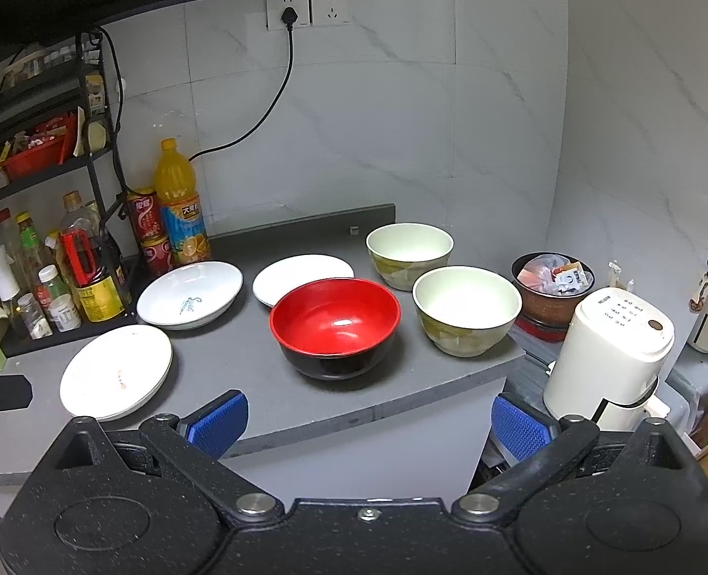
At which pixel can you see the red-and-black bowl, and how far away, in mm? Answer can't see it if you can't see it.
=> [336, 325], 526 millimetres
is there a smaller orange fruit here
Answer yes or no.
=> No
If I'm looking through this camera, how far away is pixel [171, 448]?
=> The depth is 70 millimetres.
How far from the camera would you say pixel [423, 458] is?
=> 547 millimetres.
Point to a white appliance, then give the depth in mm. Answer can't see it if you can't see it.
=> [610, 350], 500 millimetres
